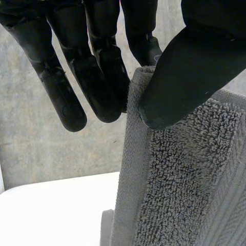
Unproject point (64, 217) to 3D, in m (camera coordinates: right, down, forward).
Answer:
(-0.121, 0.197, 0.420)

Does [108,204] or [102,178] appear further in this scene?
[102,178]

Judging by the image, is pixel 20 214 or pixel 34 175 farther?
pixel 34 175

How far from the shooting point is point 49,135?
0.645 m

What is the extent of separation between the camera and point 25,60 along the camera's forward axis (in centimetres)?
62.4

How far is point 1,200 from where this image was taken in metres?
0.544

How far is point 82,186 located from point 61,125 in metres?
0.204

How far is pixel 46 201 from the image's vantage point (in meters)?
0.507

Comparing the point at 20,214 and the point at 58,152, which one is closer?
the point at 20,214

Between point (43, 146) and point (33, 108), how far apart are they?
123mm

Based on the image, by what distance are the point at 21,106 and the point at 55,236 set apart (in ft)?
1.379

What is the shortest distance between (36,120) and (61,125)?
0.078 m

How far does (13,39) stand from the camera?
0.617 meters

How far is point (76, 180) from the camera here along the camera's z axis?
2.077 ft

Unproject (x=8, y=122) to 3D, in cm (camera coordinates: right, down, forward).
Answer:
(-35.1, -0.2, 63.3)

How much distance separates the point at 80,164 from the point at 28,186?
0.170 meters

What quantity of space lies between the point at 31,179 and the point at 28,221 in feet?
0.828

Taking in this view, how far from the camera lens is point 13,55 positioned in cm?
62.0

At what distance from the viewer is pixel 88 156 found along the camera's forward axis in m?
0.661

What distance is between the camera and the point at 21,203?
0.509 meters

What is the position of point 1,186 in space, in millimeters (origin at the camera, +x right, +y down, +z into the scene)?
(-365, 192, 615)
